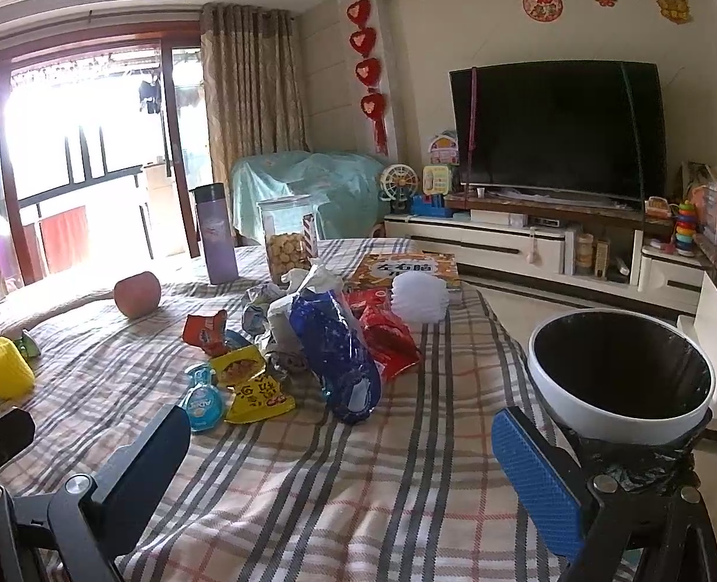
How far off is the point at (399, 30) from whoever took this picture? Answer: The depth is 198.9 centimeters.
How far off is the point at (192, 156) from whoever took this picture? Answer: The depth is 242.8 centimeters.
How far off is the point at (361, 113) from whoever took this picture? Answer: The depth is 236.6 centimeters.
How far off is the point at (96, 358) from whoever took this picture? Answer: The depth is 39.8 centimeters.
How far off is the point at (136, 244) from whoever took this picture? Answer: The depth is 299.7 centimeters.
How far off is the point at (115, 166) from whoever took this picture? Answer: The depth is 268.1 centimeters.
